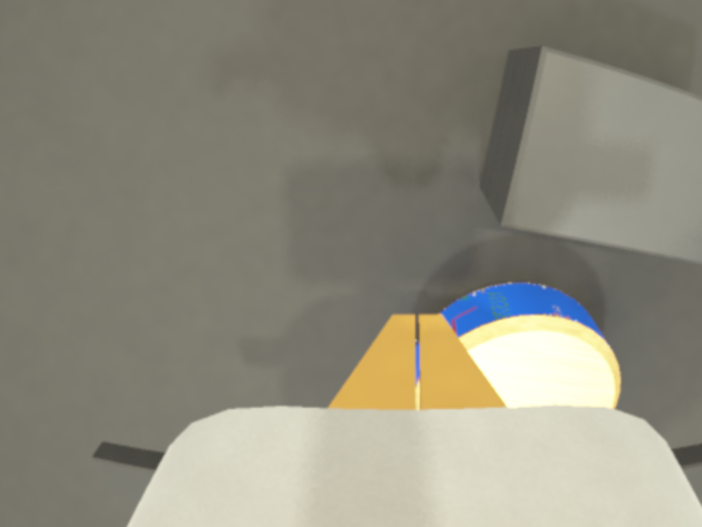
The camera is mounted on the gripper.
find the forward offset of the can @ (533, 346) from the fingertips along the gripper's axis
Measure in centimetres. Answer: 2.1 centimeters
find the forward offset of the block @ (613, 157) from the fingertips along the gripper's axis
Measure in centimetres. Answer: 0.9 centimeters
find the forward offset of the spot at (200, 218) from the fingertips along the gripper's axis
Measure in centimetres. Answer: 5.5 centimeters
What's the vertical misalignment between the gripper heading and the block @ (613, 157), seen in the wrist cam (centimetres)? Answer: Up by 5.1 centimeters
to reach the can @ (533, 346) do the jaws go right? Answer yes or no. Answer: Yes
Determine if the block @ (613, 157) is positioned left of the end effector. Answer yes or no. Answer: No
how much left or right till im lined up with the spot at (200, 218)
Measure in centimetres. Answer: Left by 8.8 centimeters
